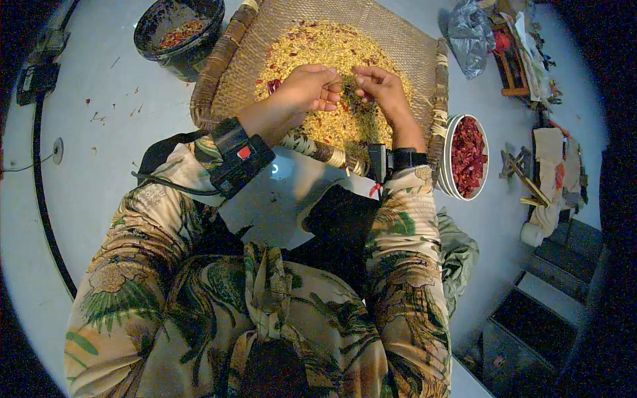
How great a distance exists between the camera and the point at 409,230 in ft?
0.919

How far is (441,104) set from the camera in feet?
1.383

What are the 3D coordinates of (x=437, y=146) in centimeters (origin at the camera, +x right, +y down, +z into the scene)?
(33.3, -12.8, 42.3)

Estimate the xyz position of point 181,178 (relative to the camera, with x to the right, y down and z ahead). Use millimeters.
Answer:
(-137, -21, 195)

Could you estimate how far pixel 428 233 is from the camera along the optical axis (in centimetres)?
26.6

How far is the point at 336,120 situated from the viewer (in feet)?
1.461

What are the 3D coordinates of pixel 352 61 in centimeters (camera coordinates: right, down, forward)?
(11.4, -32.4, 40.0)

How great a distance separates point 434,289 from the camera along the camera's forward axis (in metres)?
0.207

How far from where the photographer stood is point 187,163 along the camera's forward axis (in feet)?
0.654

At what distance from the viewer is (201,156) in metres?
0.202

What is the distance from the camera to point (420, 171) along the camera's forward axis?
28.1 cm

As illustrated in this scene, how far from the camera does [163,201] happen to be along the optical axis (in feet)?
0.603
